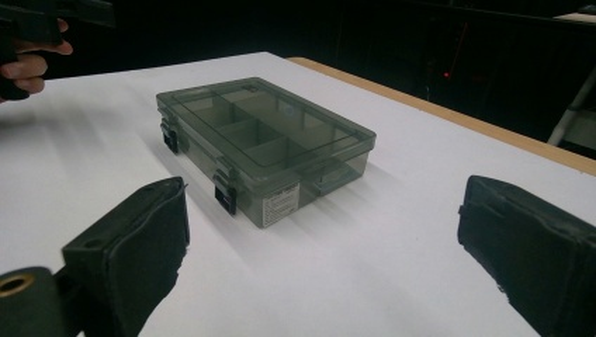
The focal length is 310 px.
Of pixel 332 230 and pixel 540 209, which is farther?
pixel 332 230

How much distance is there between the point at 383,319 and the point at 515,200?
13.5cm

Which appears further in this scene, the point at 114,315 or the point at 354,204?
the point at 354,204

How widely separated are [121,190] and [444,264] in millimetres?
267

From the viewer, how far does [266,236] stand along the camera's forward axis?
230mm

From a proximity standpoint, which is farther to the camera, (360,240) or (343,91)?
(343,91)

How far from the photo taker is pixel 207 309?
0.18m

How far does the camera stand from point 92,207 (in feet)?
0.80

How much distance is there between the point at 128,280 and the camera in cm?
6.1

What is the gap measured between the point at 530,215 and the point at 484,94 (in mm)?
1683

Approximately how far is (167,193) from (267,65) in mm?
576

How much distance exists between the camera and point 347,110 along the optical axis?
0.44 meters

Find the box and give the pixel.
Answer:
[263,143]

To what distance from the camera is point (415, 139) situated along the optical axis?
0.38 m

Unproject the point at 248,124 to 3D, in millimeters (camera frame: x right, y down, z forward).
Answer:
(-48, -44, 299)

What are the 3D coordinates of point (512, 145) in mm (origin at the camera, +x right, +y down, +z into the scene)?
(272, -30, 382)

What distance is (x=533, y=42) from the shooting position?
1.44 metres

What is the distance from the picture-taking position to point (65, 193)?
25.6 centimetres
